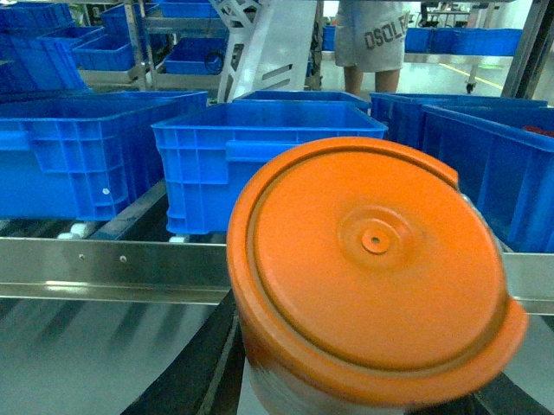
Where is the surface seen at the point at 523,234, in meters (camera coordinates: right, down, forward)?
(0.346, 0.029, 0.499)

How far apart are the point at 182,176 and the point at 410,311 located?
1.528 ft

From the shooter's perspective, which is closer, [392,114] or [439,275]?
[439,275]

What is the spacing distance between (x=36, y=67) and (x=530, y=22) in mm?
1478

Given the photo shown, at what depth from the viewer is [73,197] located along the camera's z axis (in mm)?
542

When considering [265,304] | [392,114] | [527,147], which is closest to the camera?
[265,304]

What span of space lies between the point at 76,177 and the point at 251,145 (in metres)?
0.290

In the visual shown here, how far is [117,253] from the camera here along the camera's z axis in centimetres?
47.8

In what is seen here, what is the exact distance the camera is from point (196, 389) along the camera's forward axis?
0.204 feet

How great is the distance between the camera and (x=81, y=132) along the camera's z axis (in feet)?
1.645

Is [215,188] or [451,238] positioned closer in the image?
[451,238]

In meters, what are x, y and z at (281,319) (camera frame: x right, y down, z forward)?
(0.000, 0.018, 0.060)

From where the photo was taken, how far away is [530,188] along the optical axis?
478mm

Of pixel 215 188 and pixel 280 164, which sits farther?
pixel 215 188

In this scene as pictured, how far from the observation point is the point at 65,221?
58.1 centimetres

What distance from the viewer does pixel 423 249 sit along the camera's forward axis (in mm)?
62

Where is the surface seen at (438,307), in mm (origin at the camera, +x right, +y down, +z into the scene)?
(27, 16, 61)

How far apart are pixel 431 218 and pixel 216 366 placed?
0.049 m

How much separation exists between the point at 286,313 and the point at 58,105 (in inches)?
40.89

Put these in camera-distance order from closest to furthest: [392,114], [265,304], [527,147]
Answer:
[265,304]
[527,147]
[392,114]

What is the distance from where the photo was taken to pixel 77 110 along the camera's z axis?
896 millimetres

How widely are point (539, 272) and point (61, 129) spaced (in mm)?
709

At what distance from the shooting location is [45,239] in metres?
0.475
